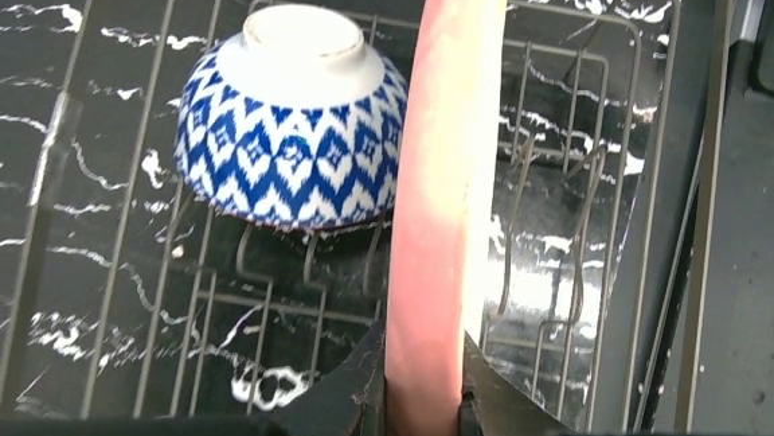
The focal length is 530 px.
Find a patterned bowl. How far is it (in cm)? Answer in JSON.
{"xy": [293, 106], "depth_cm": 20.0}
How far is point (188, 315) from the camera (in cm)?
30.6
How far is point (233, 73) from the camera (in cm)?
20.3
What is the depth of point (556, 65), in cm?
32.5
